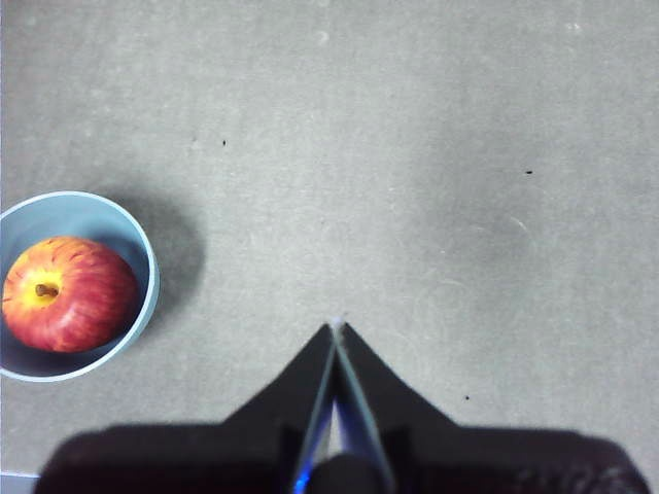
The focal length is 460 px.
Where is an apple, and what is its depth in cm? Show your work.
Pixel: (69, 295)
Endpoints: (70, 236), (70, 351)
Size in pixels = 351 - 236 = 115 px
Real size ≈ 7.1 cm
Distance = focal length · real size / size in pixels = 460 · 7.1 / 115 = 28.4 cm
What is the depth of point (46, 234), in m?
0.329
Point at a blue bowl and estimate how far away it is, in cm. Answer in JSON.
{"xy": [83, 215], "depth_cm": 32.7}
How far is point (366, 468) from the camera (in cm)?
8.3
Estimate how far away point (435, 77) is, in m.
0.399
